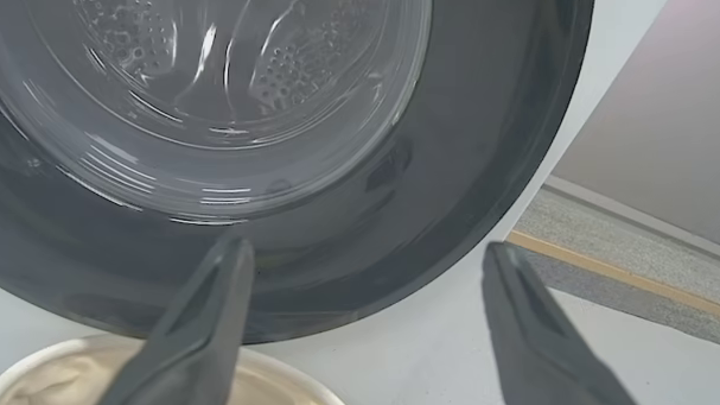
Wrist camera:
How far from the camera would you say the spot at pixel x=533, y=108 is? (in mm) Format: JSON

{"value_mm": 365}

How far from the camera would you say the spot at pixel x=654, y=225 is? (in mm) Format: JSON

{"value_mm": 1854}

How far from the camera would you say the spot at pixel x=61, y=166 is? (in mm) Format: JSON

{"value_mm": 422}

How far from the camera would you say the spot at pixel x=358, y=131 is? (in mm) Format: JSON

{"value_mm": 423}

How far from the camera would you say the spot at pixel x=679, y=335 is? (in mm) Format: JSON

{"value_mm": 1570}

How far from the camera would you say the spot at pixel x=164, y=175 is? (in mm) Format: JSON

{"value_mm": 446}

